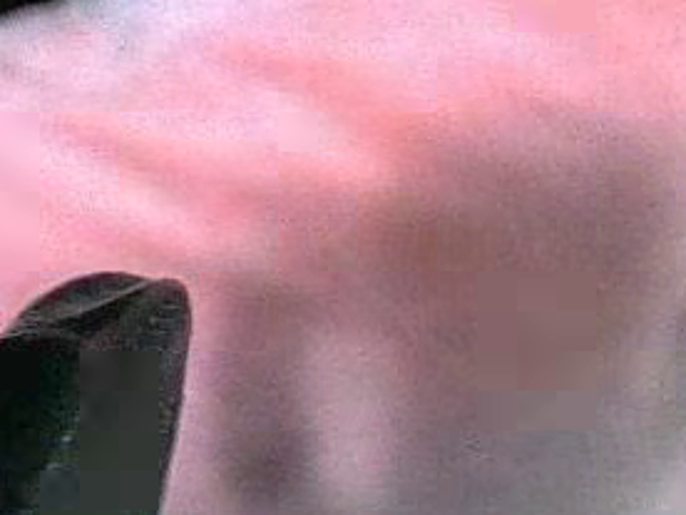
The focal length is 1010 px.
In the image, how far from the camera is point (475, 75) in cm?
15.0

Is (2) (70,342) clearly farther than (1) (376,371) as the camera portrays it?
No

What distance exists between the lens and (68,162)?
0.543 ft

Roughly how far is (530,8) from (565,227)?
0.037m

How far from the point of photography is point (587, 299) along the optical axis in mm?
175

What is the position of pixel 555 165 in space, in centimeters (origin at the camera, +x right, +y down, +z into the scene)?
(3.3, -1.5, 15.5)

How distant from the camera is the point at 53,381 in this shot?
7.7 centimetres

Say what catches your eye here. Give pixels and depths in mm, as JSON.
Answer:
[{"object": "pink pillow", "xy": [463, 255], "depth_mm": 165}]

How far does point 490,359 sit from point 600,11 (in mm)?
67

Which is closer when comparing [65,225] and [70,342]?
[70,342]

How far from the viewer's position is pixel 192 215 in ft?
0.532

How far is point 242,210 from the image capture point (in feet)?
0.528

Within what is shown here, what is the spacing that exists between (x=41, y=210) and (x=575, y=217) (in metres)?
0.086

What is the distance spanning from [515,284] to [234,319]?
4.8 cm

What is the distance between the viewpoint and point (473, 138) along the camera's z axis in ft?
0.503

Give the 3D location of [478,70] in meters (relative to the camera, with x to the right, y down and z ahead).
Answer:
(0.020, -0.028, 0.150)

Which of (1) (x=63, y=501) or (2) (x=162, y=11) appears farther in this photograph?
(2) (x=162, y=11)

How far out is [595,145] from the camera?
153mm
